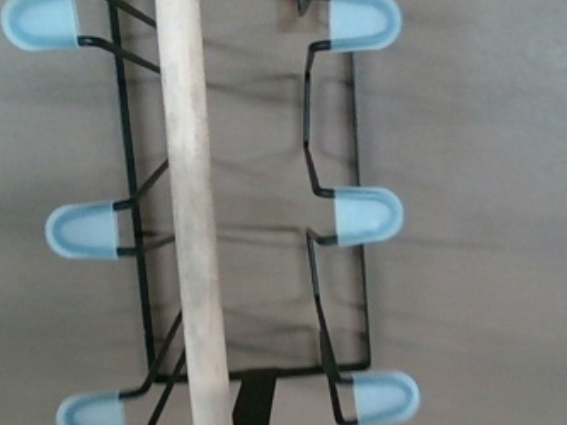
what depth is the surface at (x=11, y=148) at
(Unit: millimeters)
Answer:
about 387 mm
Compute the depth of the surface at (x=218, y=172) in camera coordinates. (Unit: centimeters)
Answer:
about 38.4 cm
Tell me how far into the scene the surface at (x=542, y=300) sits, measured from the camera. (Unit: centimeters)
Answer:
about 38.6 cm
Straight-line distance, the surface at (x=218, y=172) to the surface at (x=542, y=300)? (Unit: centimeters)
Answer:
about 20.6 cm
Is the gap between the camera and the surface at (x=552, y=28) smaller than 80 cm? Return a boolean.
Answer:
true
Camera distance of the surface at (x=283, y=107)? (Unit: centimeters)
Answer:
about 37.8 cm
